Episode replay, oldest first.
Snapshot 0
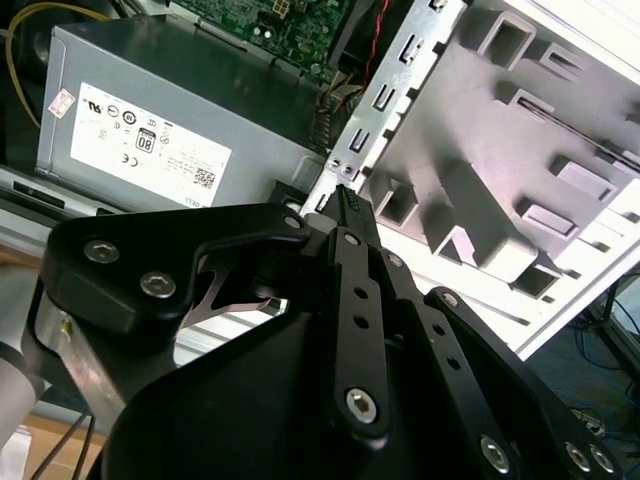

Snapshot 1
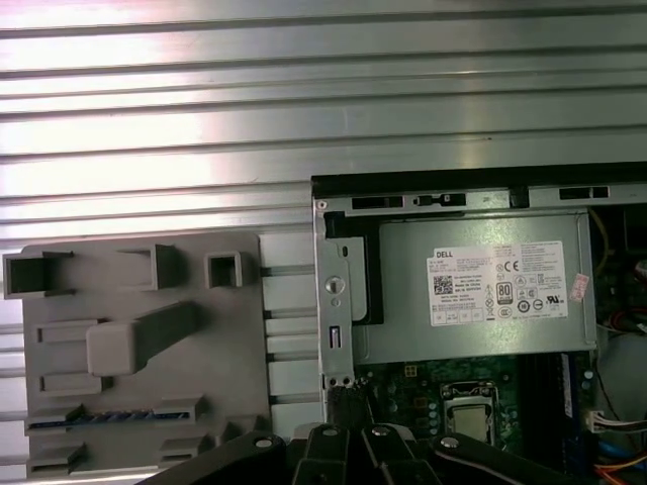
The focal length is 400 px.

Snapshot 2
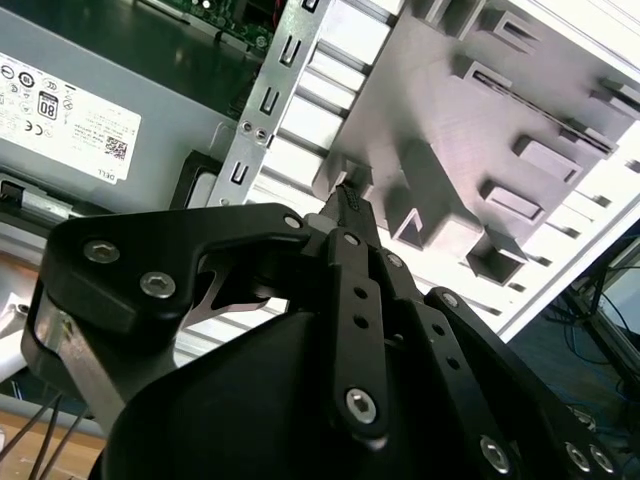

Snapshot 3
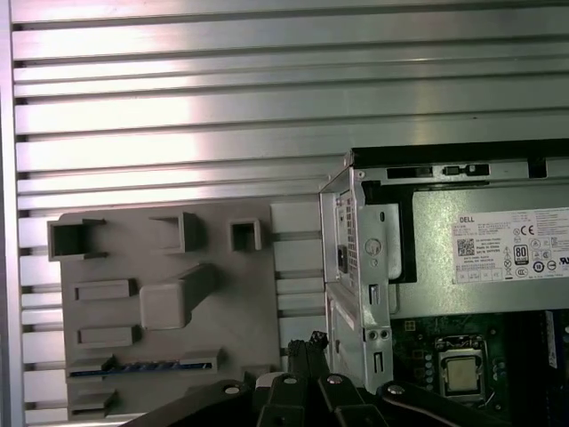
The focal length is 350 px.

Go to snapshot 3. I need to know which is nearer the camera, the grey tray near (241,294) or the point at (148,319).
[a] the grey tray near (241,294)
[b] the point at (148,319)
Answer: [b]
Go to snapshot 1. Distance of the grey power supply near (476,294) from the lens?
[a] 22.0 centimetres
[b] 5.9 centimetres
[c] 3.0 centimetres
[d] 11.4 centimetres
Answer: [a]
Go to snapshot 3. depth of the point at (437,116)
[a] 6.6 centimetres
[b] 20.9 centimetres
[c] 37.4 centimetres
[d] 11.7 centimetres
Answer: [c]
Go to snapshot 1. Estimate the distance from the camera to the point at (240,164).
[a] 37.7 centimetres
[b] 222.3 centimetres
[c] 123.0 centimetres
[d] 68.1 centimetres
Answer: [a]
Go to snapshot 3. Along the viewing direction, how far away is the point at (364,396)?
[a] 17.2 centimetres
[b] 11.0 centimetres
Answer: [b]
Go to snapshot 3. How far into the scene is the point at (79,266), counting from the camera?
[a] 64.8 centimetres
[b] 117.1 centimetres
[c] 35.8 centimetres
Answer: [c]
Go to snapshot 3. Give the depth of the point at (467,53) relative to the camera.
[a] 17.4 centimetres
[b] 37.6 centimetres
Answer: [b]
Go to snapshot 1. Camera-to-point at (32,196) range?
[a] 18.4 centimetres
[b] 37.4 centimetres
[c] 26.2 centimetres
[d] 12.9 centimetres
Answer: [b]
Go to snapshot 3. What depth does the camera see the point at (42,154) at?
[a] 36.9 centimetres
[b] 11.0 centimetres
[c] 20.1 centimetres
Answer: [a]
